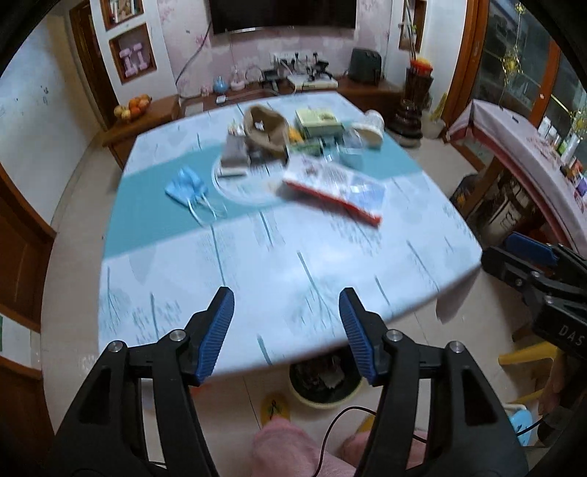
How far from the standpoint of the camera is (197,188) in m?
0.395

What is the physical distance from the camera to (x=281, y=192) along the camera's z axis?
14.92 inches

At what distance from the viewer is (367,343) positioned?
75 millimetres

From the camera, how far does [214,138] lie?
49.4 cm

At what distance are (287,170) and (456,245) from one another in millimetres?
317

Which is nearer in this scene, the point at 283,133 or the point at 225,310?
the point at 225,310

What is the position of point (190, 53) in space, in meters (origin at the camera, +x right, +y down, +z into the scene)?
(-0.735, -1.337, 1.148)

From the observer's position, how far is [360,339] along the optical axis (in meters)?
0.081

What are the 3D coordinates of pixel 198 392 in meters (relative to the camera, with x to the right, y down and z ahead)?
(-0.377, 0.642, 0.714)

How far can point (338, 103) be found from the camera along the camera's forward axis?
590 millimetres

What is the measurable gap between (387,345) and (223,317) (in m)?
0.072

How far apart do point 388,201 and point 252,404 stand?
851 mm

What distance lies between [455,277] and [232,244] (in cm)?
34.3

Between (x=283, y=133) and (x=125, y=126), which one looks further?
(x=125, y=126)

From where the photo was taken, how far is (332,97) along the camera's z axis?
61.8 centimetres

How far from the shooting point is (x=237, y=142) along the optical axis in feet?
1.433

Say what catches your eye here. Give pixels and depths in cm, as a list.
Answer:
- fruit bowl (134, 106): 101.9 cm
- tipped white cup (371, 128): 42.6 cm

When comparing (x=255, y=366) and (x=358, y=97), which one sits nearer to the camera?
(x=255, y=366)
